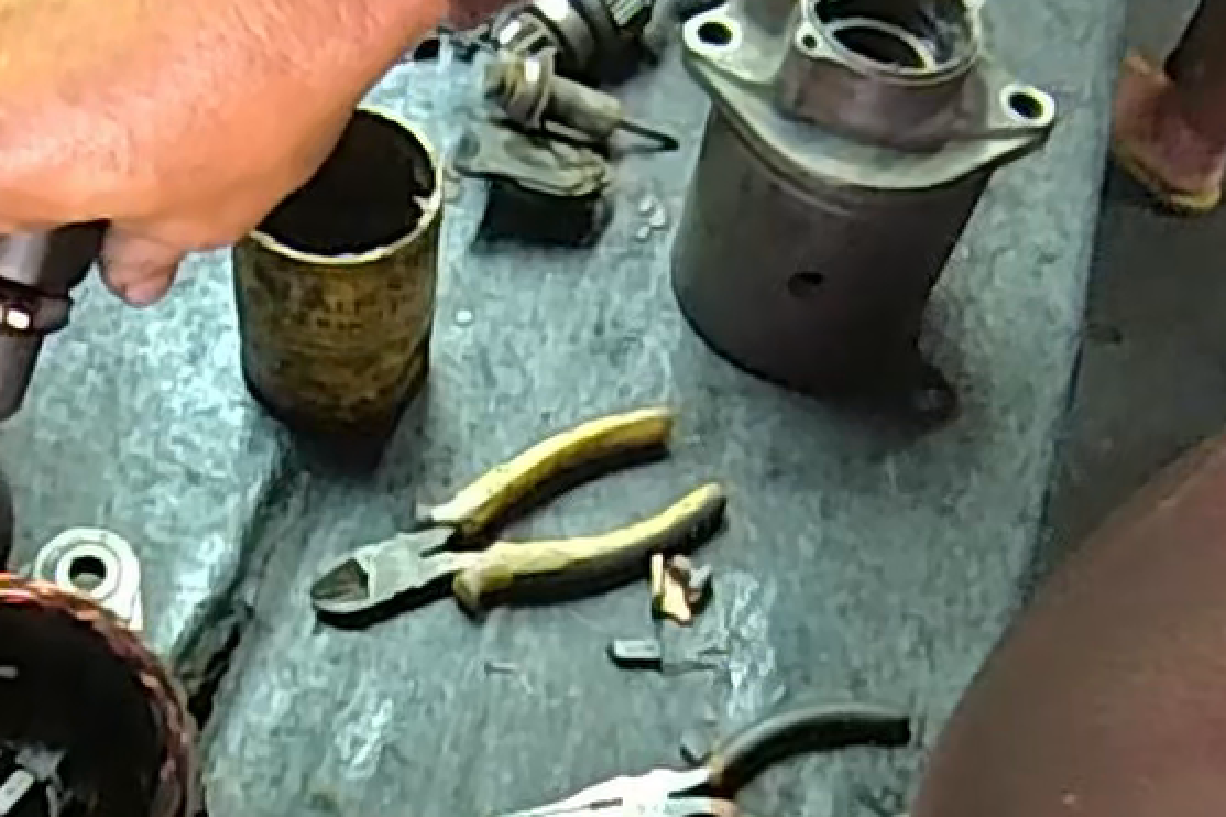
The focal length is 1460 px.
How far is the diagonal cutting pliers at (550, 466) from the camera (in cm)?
55.9
